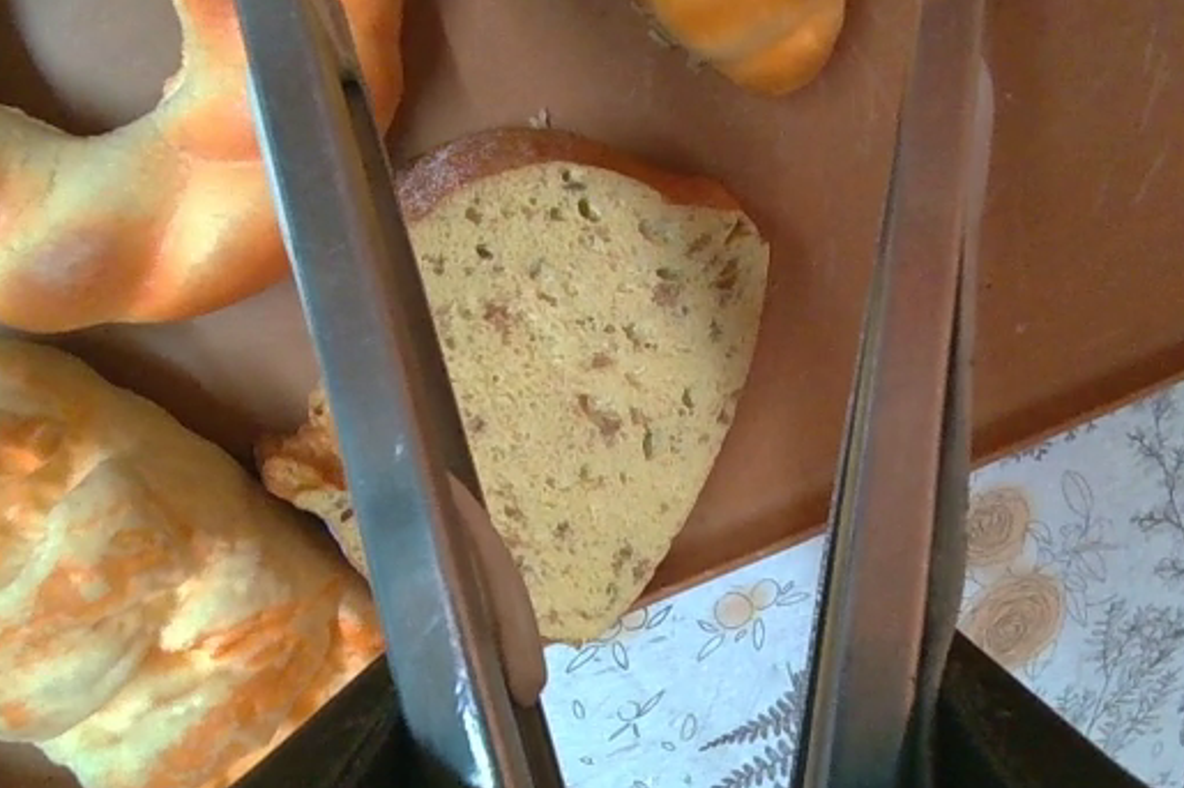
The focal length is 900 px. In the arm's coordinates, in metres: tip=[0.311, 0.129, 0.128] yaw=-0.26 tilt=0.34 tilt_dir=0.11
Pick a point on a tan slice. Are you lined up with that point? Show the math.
Tan slice: pixel (606, 390)
Where the gripper would land: (674, 652)
Gap right in the image ≈ 0.017 m (measured parallel to the ground, though from here the point appears left of the landing spot)
Gap up in the image ≈ -0.008 m (measured parallel to the ground, though from here the point appears above the landing spot)
Image right, in the arm's axes = (cos(yaw), sin(yaw)) = (cos(-0.26), sin(-0.26)) = (0.966, -0.257)
Image up, in the arm's axes = (-sin(yaw), cos(yaw)) = (0.257, 0.966)
Move = gap right × image right + gap up × image up = 0.017 × (0.966, -0.257) + (-0.008) × (0.257, 0.966) = (0.014, -0.012) m
Goal = tip + move = (0.311, 0.129) + (0.014, -0.012) = (0.325, 0.117) m
Distance to move = √(0.014² + (-0.012)²) = 0.018 m
Lined up (within 0.02 m)? 0.018 < 0.02, so yes
